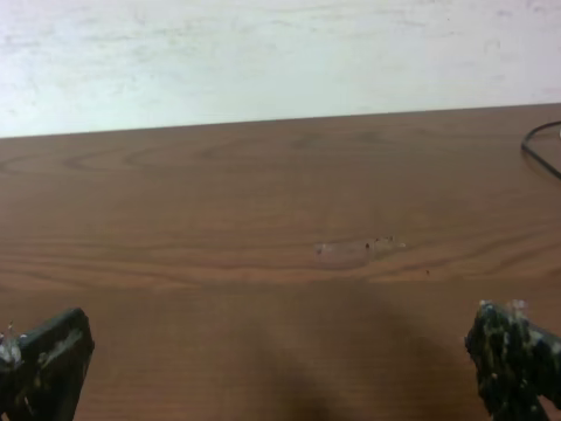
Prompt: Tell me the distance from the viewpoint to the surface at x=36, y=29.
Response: 532 millimeters

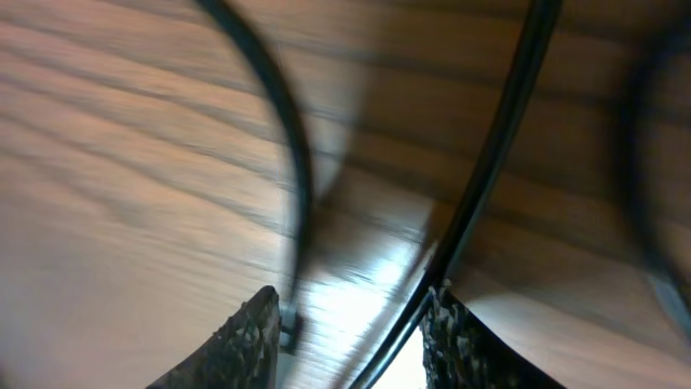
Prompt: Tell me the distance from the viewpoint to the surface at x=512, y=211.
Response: 80 millimeters

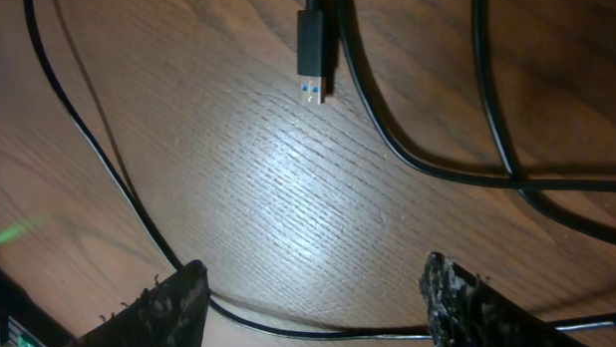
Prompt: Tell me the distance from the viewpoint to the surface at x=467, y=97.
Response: 132 millimeters

